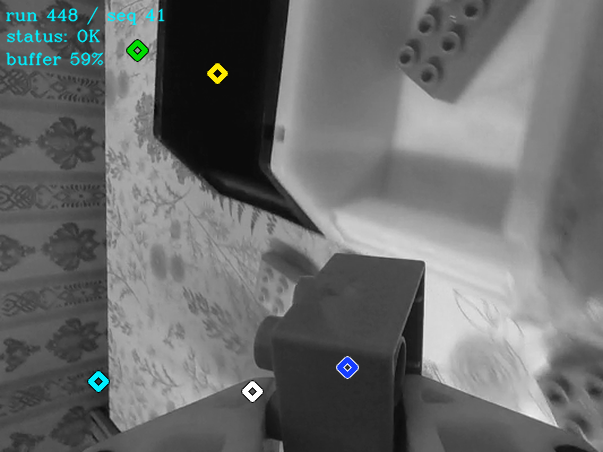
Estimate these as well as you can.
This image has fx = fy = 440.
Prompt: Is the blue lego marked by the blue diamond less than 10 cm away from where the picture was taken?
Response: yes

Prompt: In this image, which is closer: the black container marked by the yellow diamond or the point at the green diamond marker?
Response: black container marked by the yellow diamond

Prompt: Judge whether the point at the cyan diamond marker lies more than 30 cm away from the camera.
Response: yes

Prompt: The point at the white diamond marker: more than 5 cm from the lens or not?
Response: yes

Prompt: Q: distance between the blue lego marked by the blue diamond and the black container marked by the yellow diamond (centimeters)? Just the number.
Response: 27.7

